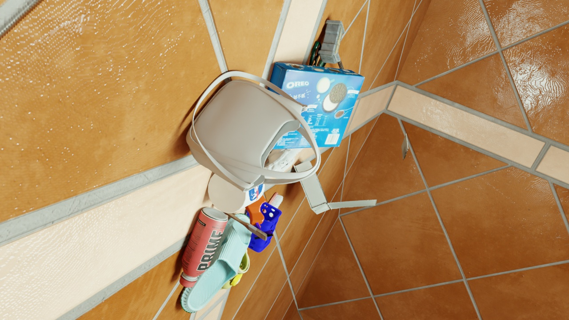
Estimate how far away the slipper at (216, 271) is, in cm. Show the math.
Edge pixels: (245, 227), (190, 312)
Real size across the view ≈ 25.6 cm
Size in pixels = √((245 - 190)² + (312 - 227)²) = 101 px
Focal length ≈ 410 px
Depth = focal length · real size / size in pixels = 410 · 25.6 / 101 = 103.9 cm
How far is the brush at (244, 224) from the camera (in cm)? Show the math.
Edge pixels: (224, 212), (266, 238)
Real size across the view ≈ 11.0 cm
Size in pixels = √((266 - 224)² + (238 - 212)²) = 49 px
Depth = focal length · real size / size in pixels = 410 · 11.0 / 49 = 92.0 cm
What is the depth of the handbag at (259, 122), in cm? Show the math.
Edge pixels: (185, 139), (315, 139)
Real size across the view ≈ 22.1 cm
Size in pixels = 315 - 185 = 130 px
Depth = focal length · real size / size in pixels = 410 · 22.1 / 130 = 69.7 cm
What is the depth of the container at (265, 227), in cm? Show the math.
Edge pixels: (272, 205), (254, 251)
Real size across the view ≈ 14.2 cm
Size in pixels = √((272 - 254)² + (251 - 205)²) = 49 px
Depth = focal length · real size / size in pixels = 410 · 14.2 / 49 = 118.8 cm
